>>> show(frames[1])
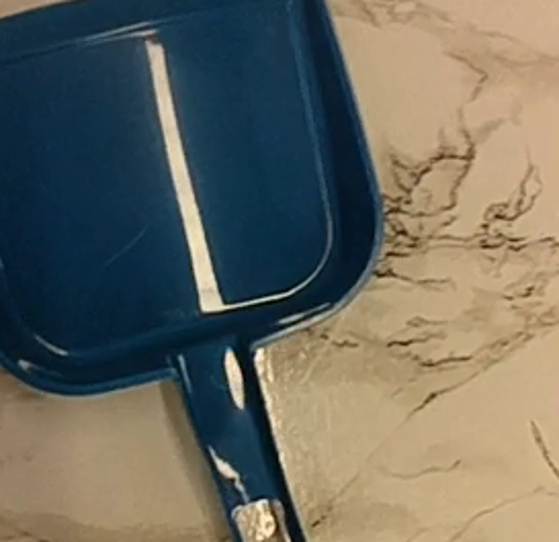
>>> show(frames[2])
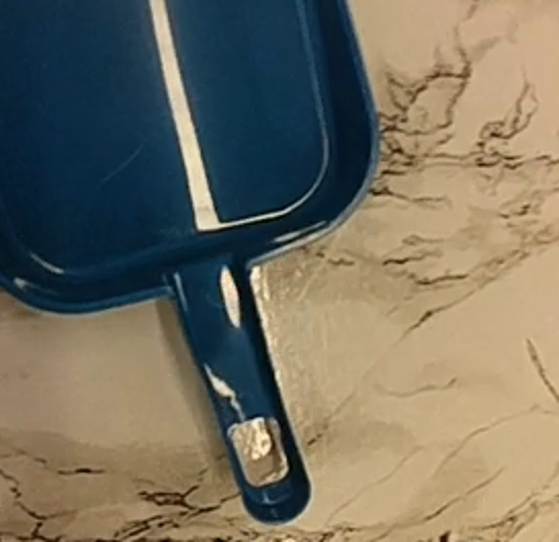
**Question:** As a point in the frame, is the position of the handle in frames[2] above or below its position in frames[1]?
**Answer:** Above.

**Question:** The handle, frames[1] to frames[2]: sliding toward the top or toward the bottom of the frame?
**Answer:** Toward the top.

